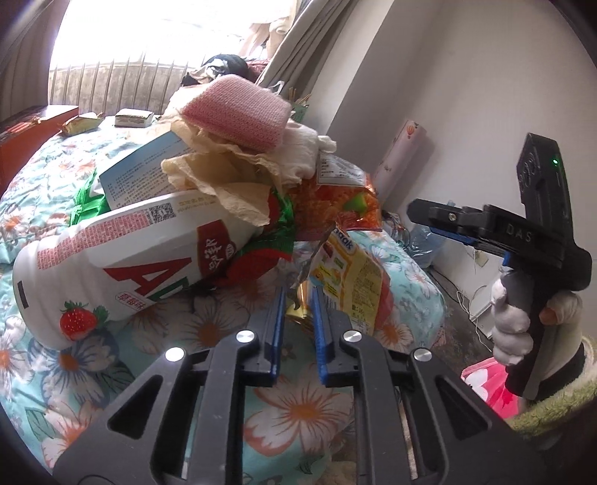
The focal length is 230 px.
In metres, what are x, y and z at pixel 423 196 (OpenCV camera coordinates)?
(0.940, -0.318, 1.552)

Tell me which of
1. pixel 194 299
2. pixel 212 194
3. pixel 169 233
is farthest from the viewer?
pixel 194 299

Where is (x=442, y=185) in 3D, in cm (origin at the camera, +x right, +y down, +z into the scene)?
(105.3, -38.9, 143.3)

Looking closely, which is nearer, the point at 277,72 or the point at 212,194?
the point at 212,194

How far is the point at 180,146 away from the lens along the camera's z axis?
165mm

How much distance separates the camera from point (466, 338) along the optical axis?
1.020 meters

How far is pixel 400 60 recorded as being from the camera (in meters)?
1.203

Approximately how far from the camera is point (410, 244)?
1.460m

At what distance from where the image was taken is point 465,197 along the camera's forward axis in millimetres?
1325

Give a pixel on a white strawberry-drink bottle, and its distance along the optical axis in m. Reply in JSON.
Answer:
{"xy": [123, 269], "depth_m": 0.089}

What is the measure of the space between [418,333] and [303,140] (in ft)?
0.794

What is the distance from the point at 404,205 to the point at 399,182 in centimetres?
18.9

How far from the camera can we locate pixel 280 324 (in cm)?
8.6

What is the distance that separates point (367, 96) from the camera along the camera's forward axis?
131.3 cm

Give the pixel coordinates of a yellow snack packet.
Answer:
[355, 276]

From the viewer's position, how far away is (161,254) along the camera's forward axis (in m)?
0.105

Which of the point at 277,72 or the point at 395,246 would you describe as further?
the point at 277,72

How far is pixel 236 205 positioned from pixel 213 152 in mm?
50

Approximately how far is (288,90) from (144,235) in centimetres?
144.8

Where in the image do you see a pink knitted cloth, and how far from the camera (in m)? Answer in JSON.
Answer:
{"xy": [239, 112], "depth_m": 0.151}
